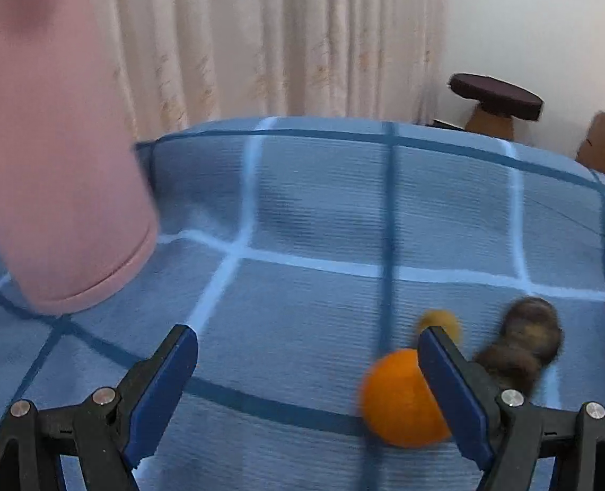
> Report the point-to-point distance between the spot at pixel (212, 302) and the orange near (401, 401).
Options: 28.0 cm | 12.4 cm | 18.6 cm | 42.1 cm
12.4 cm
> What's the additional depth of the spot at pixel (404, 319) compared with the orange near (401, 401)?
Options: 3.2 cm | 6.9 cm
6.9 cm
> Determine the distance from the spot at pixel (98, 401) to the spot at pixel (404, 319).
Options: 16.2 cm | 25.7 cm | 10.2 cm
16.2 cm
> What's the distance to the spot at pixel (275, 202) from the camera position?
Options: 11.7 cm | 23.7 cm | 5.8 cm
23.7 cm
> Estimate the true distance between the spot at pixel (368, 43) and the spot at pixel (86, 210).
Options: 248.8 cm | 158.0 cm | 100.3 cm | 391.9 cm
158.0 cm
> Give me the direct distance from the spot at pixel (264, 289) to the spot at pixel (275, 202).
Options: 4.9 cm | 6.9 cm | 2.4 cm | 3.4 cm
6.9 cm
